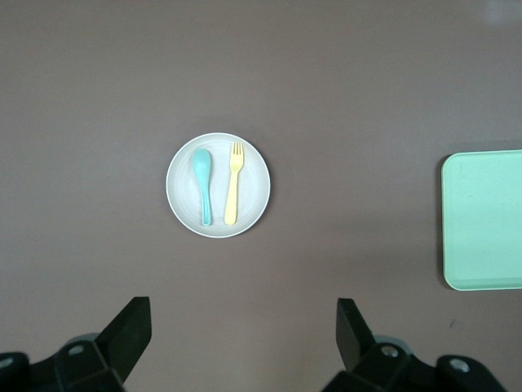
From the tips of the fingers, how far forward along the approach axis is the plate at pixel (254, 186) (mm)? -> It's 443mm.
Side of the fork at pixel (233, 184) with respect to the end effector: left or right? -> left
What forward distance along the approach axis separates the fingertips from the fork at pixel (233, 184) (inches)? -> 17.3in or so.
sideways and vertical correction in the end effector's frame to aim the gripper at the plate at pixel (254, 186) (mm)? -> Move the gripper 7mm left and 48mm up.
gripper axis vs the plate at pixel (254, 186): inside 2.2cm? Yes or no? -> No
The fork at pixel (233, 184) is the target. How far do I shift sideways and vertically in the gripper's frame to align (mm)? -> Move 47mm left and 51mm up.
